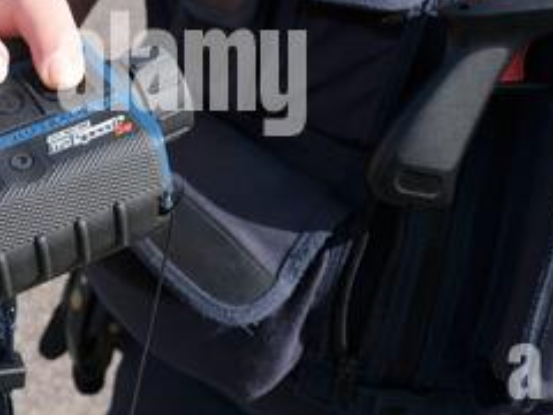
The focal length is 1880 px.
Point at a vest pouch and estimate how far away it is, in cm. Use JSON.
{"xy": [231, 263], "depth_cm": 101.9}
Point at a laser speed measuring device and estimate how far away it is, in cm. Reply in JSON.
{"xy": [14, 176], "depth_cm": 87.7}
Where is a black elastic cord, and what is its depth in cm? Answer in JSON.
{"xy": [150, 321], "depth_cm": 106.5}
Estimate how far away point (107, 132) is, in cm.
89.2
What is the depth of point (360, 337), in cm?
102.4
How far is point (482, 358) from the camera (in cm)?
102.1
